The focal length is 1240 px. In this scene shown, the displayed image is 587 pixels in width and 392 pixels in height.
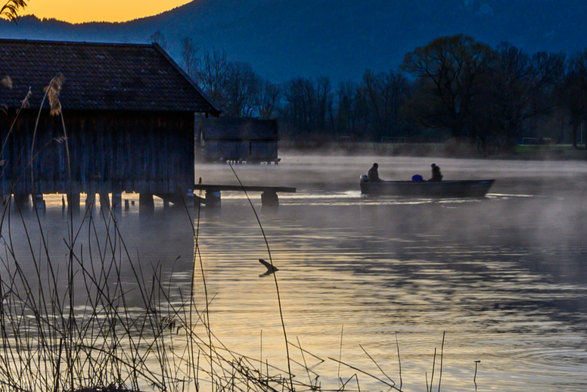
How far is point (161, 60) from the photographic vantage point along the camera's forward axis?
35.7 m

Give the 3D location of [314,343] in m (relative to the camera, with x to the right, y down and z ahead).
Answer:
(0.22, 1.56, 13.32)

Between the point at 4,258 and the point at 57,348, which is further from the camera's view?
the point at 4,258

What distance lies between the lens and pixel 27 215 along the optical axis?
36382 mm

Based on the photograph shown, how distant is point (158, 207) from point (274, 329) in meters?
27.8

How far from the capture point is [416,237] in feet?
100

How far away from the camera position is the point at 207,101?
111 ft

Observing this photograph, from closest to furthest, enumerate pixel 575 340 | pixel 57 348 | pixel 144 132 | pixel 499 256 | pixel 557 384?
pixel 57 348, pixel 557 384, pixel 575 340, pixel 499 256, pixel 144 132

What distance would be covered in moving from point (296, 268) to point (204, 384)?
1212cm

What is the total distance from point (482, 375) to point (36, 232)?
19.0 m

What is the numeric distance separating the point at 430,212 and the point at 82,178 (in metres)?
12.9

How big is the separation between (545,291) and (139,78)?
17913 mm

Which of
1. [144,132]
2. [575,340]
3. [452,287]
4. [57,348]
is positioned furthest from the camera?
[144,132]

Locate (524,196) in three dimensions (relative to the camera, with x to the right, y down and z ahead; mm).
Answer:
(9058, -1, 49804)

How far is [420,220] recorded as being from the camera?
36735 millimetres

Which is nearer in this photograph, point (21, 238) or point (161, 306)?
point (161, 306)

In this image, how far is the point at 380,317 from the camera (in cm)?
1563

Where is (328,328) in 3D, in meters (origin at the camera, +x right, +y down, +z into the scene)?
(0.40, 1.53, 14.47)

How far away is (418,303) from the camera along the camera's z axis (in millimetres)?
17239

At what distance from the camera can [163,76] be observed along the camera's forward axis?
3485cm

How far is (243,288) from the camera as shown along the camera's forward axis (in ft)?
60.6

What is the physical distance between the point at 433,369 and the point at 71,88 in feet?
74.5

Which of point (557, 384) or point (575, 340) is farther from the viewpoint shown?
point (575, 340)
